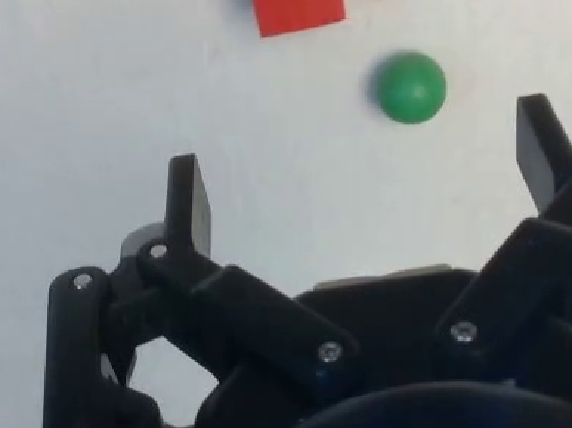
| the ball @ x=413, y=89 or the surface at x=271, y=253 in front | ball @ x=413, y=89 |
| farther one between the surface at x=36, y=375 and the surface at x=441, y=120 | surface at x=36, y=375 |
| real distance the surface at x=271, y=253 to the ball @ x=413, y=89 (cm) | 18.7 |
| viewer distance to the surface at x=450, y=223 (cm) | 67.2 |
| Distance (the surface at x=132, y=67, the surface at x=450, y=223) (cm) | 25.8 |
| which farther the surface at x=37, y=394 vs the surface at x=529, y=71 | surface at x=37, y=394 |
| Euclidean the surface at x=529, y=71–the surface at x=441, y=120 (cm) | 6.3 |
| the surface at x=132, y=67 z-depth (cm) | 58.4 |
